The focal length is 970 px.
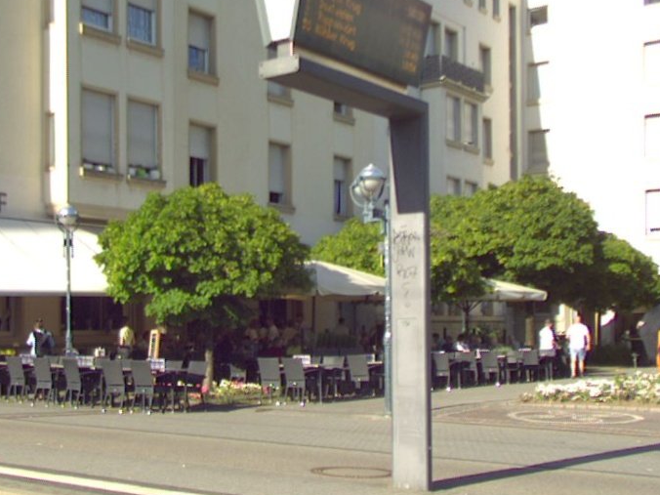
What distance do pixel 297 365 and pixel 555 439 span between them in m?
6.41

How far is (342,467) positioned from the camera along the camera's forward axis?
8.74m

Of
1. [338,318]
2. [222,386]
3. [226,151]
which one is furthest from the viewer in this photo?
[338,318]

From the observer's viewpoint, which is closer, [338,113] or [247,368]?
[247,368]

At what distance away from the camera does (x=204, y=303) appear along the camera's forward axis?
60.9 feet

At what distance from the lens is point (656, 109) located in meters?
46.6

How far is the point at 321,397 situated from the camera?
20994 mm

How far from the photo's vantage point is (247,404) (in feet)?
61.5

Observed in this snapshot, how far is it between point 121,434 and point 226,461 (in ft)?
10.5

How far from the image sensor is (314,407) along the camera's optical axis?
17.9 m

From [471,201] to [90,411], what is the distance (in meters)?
21.5

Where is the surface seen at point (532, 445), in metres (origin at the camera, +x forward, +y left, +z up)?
(11.45, -2.26, -2.21)

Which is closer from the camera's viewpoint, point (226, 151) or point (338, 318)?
point (226, 151)

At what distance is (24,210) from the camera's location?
75.5ft

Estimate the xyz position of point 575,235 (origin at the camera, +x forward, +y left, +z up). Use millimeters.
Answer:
(31548, -7379, 301)

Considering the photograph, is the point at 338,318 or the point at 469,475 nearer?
the point at 469,475

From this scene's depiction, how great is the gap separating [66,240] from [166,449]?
14213 mm

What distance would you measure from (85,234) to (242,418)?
10375 millimetres

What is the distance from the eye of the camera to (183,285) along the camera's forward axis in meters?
19.3

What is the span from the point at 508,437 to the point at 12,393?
9780 millimetres

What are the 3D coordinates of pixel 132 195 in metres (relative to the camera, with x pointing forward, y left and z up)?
(25.15, 5.18, 1.32)

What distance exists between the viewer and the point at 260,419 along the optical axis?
1538cm

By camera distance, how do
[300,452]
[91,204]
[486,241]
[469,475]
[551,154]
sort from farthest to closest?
[551,154] > [486,241] > [91,204] > [300,452] > [469,475]
